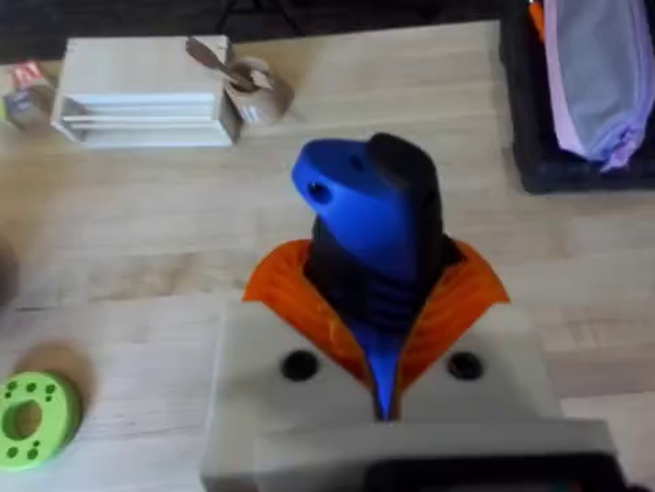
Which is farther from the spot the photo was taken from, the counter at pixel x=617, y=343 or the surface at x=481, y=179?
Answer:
The surface at x=481, y=179
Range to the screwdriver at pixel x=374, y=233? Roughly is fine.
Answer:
147 mm
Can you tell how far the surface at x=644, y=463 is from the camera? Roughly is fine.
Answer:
465 mm
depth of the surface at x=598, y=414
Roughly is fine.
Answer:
486 mm
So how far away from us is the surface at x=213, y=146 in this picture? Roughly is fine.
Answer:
629 mm
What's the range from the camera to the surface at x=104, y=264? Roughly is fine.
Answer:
589 mm
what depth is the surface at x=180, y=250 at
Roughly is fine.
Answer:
589 mm
